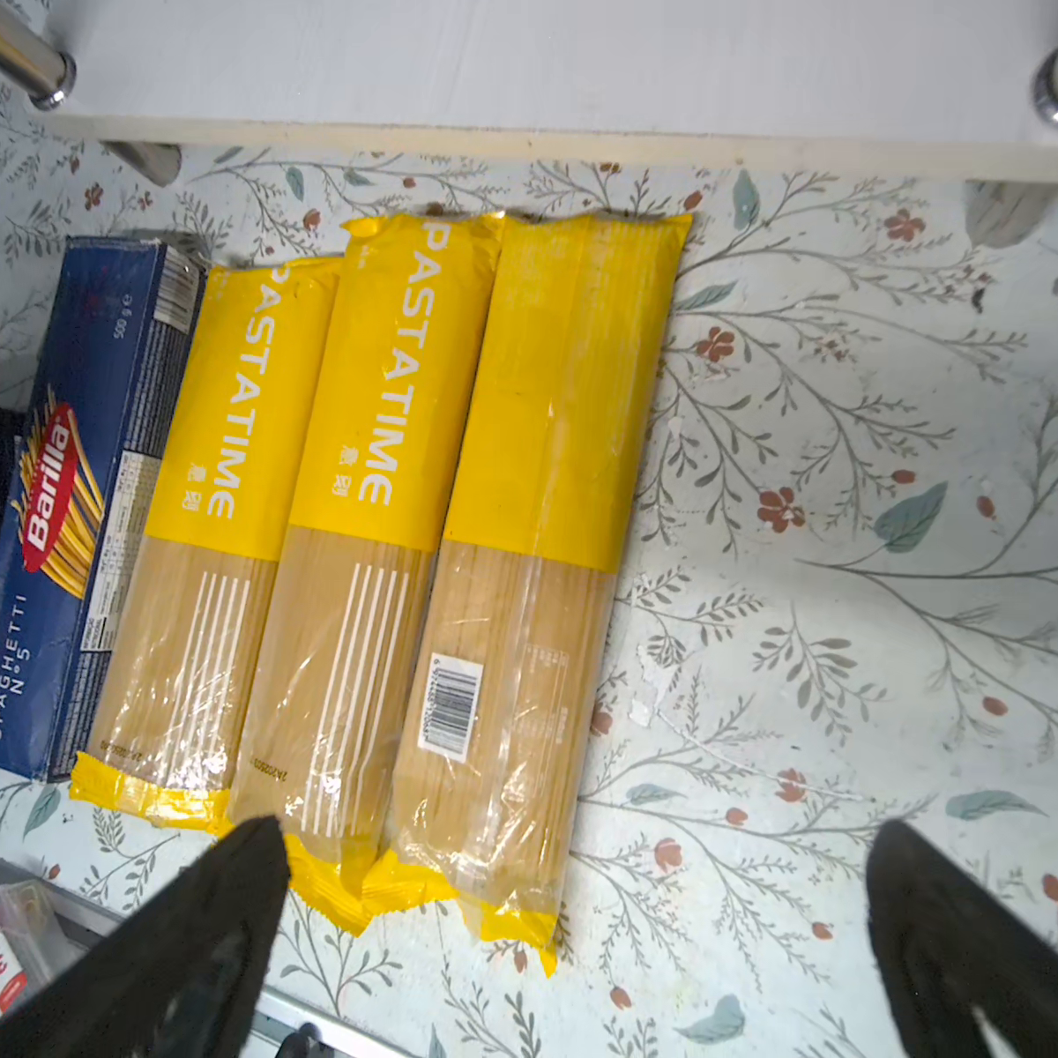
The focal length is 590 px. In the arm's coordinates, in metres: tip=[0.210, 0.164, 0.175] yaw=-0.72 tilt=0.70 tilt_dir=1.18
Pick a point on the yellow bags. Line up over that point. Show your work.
Yellow bags: at (537, 478)
Going straight down, the gripper lands at: (671, 717)
Gap right in the image ≈ -0.051 m
Gap up in the image ≈ 0.095 m
Image right, in the arm's axes = (cos(yaw), sin(yaw)) = (cos(-0.72), sin(-0.72)) = (0.752, -0.659)
Image up, in the arm's axes = (-sin(yaw), cos(yaw)) = (0.659, 0.752)
Move = gap right × image right + gap up × image up = -0.051 × (0.752, -0.659) + 0.095 × (0.659, 0.752) = (0.024, 0.105) m
Goal = tip + move = (0.210, 0.164) + (0.024, 0.105) = (0.234, 0.269) m
Distance to move = √(0.024² + 0.105²) = 0.108 m
Lined up to begin with (within 0.02 m)? 0.108 ≥ 0.02, so no
